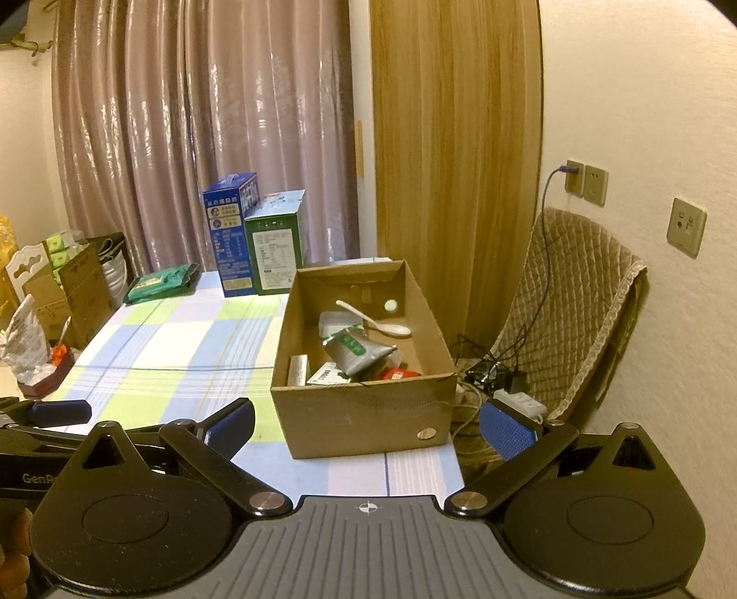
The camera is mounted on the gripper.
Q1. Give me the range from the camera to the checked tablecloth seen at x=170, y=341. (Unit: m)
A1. 0.677

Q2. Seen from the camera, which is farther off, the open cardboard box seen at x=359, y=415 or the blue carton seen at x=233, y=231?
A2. blue carton

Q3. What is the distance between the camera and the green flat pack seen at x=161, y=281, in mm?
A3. 833

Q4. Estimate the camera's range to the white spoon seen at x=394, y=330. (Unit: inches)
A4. 26.2

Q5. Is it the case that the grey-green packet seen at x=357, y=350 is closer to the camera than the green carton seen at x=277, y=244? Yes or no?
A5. yes

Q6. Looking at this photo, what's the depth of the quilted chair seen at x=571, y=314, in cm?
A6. 72.5

